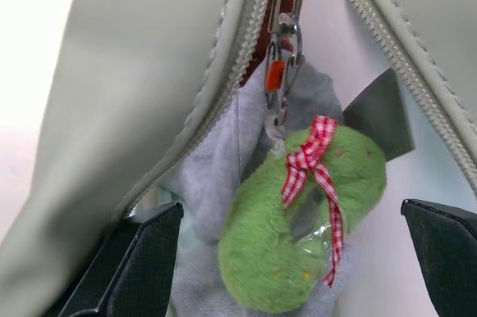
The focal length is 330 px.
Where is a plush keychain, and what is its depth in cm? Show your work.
Pixel: (331, 161)
Edges: (242, 185), (343, 242)
Apparent size = √((343 − 242)² + (242 − 185)²) = 116 px
True size ≈ 5.0 cm
Depth = focal length × true size ÷ apparent size = 330 × 5.0 ÷ 116 = 14.2 cm
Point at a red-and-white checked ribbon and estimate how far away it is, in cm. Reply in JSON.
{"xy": [304, 161], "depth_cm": 13.0}
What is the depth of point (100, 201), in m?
0.065
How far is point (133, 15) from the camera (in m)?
0.061
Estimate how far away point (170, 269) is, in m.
0.088
